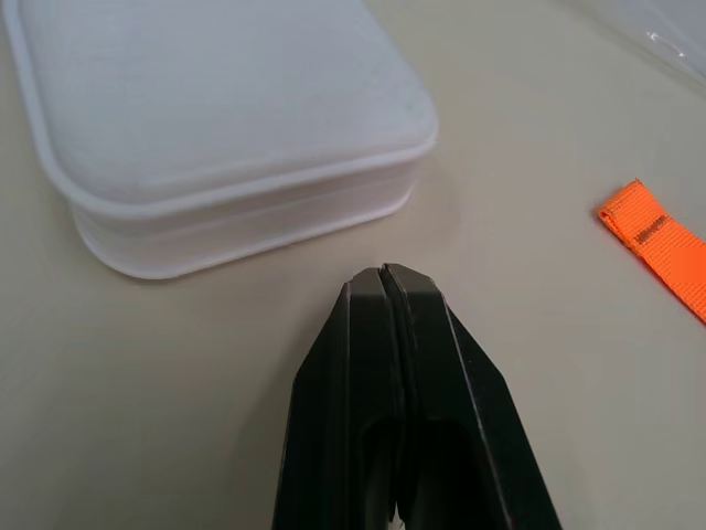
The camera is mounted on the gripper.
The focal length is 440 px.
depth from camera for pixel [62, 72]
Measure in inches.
3.2
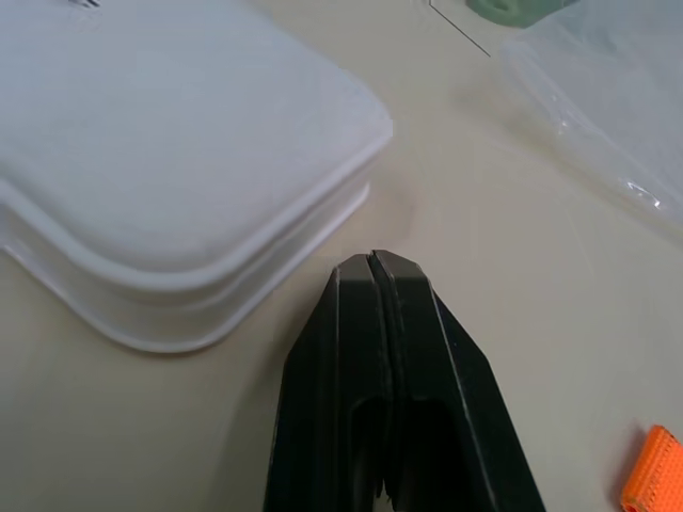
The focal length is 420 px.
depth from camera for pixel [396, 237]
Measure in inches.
4.5
